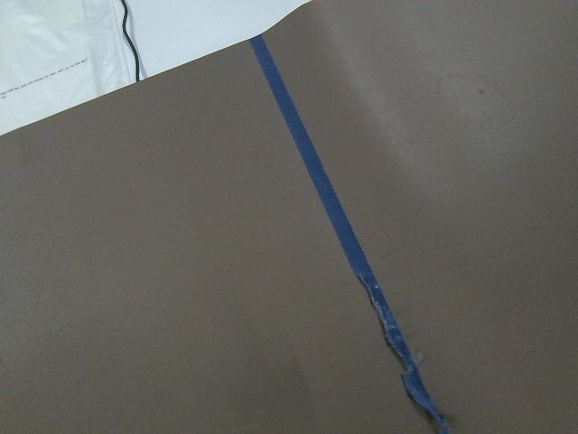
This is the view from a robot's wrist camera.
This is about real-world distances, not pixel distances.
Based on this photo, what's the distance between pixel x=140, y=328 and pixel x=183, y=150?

approximately 4.8 inches

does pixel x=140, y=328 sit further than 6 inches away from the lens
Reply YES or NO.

YES

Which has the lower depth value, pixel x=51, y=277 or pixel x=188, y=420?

pixel x=188, y=420

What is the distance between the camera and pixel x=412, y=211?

approximately 10.0 inches

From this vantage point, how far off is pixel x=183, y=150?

approximately 11.6 inches

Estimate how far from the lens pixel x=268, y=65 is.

approximately 12.3 inches

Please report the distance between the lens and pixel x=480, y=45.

approximately 11.5 inches

